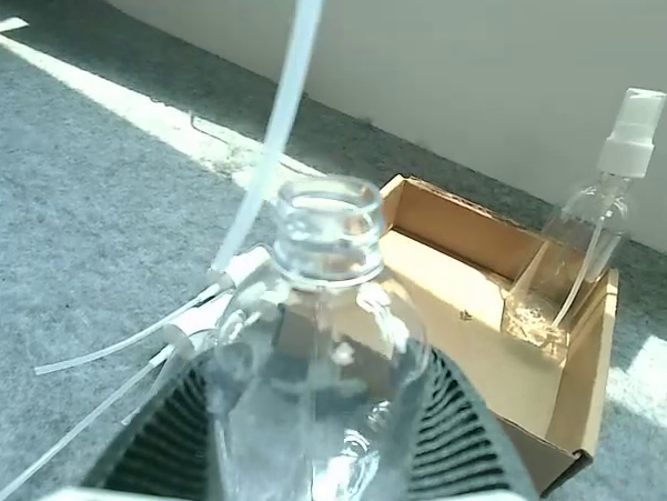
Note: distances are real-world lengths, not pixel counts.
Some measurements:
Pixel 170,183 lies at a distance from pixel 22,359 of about 16.6 centimetres.
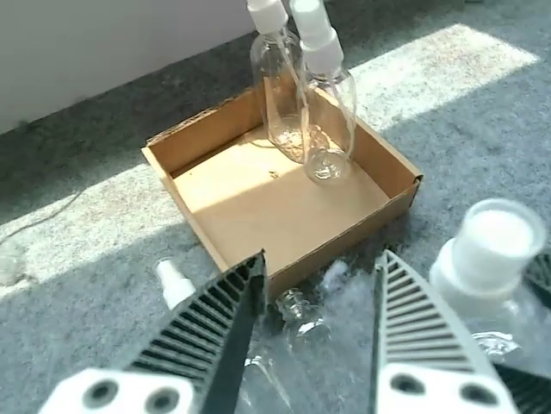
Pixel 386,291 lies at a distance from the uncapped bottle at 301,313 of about 14.7 centimetres.
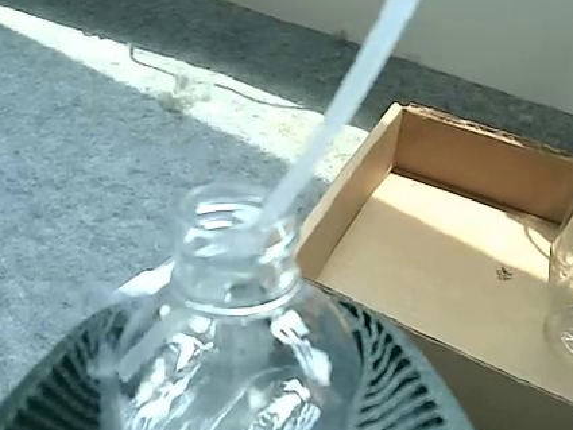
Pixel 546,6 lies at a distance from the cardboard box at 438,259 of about 21.6 centimetres.
